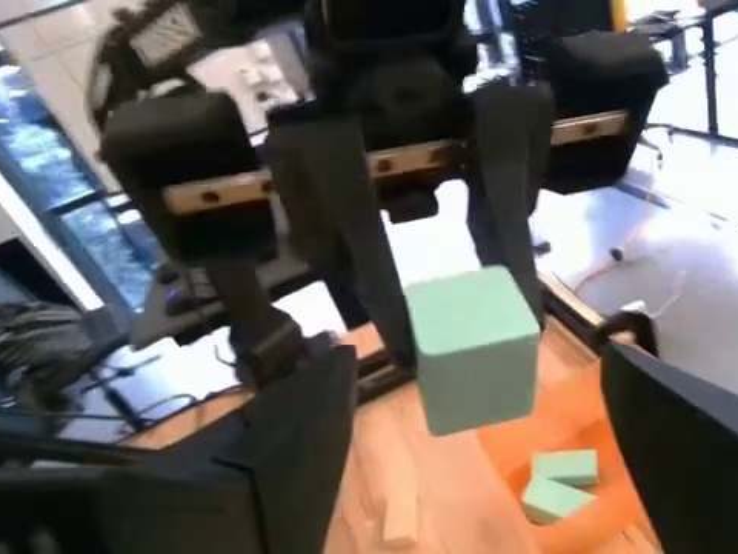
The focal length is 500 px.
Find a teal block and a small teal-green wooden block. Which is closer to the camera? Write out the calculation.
Teal block: pixel (474, 322), depth ≈ 13.0 cm
Small teal-green wooden block: pixel (552, 499), depth ≈ 43.2 cm
Compare the depths: 13.0 < 43.2
Closer to the camera: teal block
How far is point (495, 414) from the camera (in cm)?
13.3
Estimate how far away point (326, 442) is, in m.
0.09
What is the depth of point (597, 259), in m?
2.42
